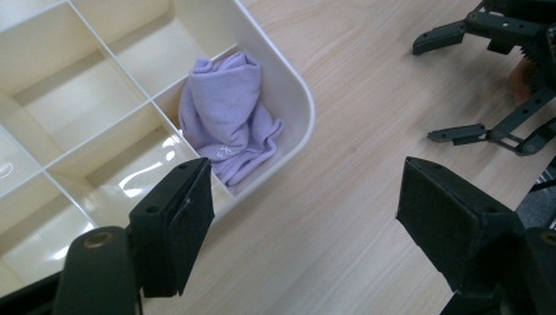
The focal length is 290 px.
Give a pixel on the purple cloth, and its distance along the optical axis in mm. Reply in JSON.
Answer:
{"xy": [227, 116], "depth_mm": 152}

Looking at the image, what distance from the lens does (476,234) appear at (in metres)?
0.065

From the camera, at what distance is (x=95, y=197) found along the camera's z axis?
169 millimetres

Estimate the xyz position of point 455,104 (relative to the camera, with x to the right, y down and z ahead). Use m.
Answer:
(0.169, -0.051, 0.270)

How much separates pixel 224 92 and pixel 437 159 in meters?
0.205

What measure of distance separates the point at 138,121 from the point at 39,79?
7.4cm

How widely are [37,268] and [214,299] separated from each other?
0.102 metres

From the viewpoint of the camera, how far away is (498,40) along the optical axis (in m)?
0.228

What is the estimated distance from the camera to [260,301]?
0.640ft

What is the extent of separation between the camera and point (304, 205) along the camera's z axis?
213 mm

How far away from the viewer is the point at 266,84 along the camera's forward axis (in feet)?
0.534

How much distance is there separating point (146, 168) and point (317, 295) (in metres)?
0.150

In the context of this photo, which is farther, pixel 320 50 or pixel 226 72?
pixel 320 50

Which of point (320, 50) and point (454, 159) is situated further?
point (454, 159)

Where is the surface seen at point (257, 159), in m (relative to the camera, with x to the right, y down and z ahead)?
(-0.012, 0.001, 0.164)

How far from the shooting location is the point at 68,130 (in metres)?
0.173

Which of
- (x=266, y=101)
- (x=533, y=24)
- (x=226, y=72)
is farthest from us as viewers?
(x=533, y=24)

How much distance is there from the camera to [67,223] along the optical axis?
6.52 inches
